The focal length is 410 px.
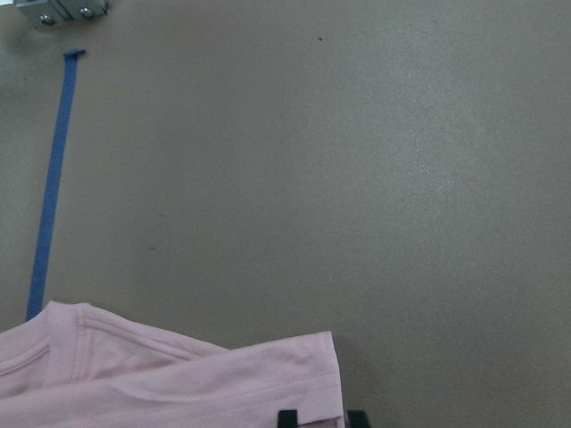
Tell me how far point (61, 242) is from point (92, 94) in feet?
0.36

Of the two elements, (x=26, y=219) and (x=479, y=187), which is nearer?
(x=479, y=187)

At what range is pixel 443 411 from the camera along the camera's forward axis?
0.650 ft

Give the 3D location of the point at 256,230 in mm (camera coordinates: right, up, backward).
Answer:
(-18, -10, -243)

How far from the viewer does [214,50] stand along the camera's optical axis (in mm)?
293

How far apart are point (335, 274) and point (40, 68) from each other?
0.894ft

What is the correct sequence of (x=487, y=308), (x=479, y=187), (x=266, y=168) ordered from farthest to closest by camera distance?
1. (x=266, y=168)
2. (x=479, y=187)
3. (x=487, y=308)

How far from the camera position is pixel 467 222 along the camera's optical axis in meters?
0.23

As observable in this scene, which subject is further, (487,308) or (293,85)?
(293,85)

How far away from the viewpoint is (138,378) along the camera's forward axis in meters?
0.22

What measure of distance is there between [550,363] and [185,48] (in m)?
0.29

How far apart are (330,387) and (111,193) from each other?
18.0cm

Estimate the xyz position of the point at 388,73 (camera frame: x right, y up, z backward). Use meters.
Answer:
(0.065, 0.089, -0.264)

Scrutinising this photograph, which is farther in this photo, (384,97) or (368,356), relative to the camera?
(384,97)

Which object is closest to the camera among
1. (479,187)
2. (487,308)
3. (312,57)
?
(487,308)

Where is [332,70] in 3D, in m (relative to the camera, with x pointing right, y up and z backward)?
(0.030, 0.094, -0.272)

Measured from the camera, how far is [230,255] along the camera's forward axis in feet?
0.79

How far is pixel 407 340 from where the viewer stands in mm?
211

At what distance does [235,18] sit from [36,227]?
19.9 centimetres

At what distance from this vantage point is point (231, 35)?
29.5 centimetres

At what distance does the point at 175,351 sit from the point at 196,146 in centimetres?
12.6

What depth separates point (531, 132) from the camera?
0.778 ft

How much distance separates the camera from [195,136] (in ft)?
0.89
